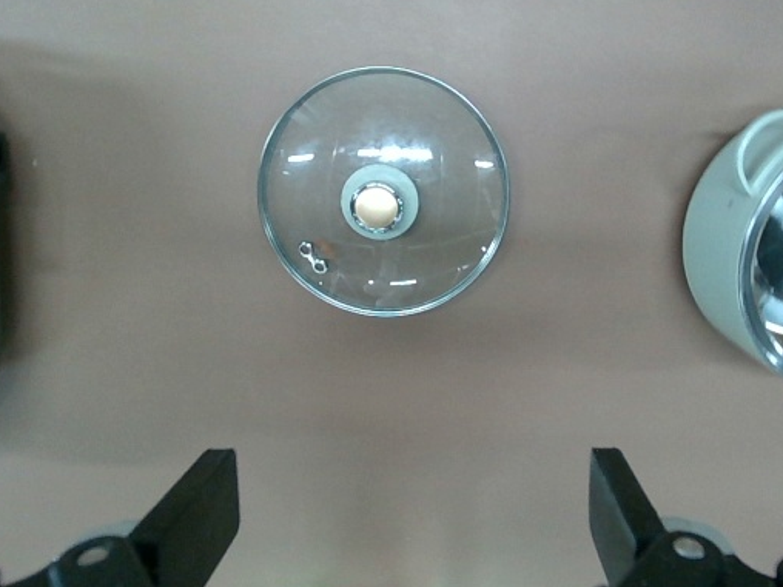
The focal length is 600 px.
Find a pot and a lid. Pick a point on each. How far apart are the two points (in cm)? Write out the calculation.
Pot: pixel (751, 238), depth: about 45.6 cm
Lid: pixel (384, 184), depth: about 53.1 cm
Offset across the image: about 29.3 cm
Depth offset = 53.1 - 45.6 = 7.5 cm
Distance = sqrt(offset across the image^2 + depth offset^2) = sqrt(29.3^2 + 7.5^2) = 30.2 cm
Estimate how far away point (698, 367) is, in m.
0.62
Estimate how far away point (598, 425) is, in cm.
62.9
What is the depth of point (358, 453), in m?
0.63
